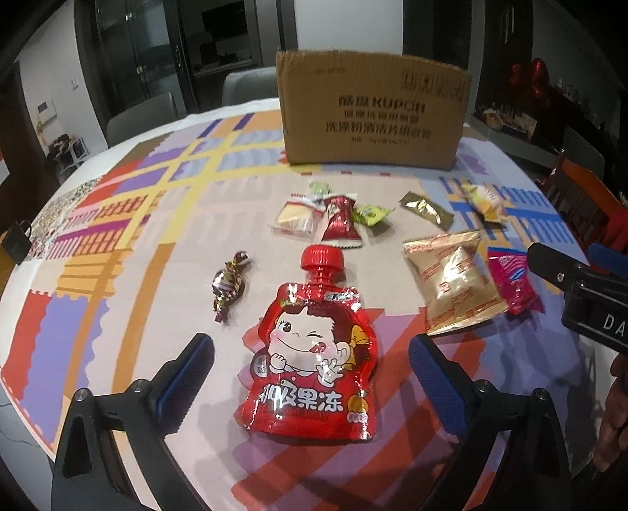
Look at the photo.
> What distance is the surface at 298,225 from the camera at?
21.8 centimeters
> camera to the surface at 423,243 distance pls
17.9 centimeters
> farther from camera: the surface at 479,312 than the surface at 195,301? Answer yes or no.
no
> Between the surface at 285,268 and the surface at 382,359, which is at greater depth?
the surface at 285,268
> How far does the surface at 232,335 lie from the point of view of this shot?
16.6 centimeters
